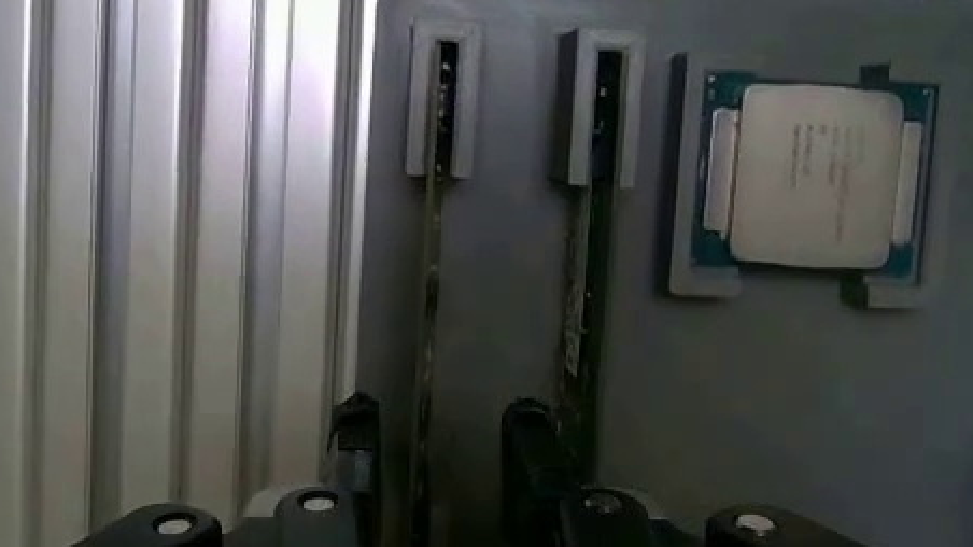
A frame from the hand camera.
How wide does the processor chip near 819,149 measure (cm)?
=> Approximately 3.9 cm.
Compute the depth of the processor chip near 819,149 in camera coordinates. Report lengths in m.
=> Maybe 0.194 m.
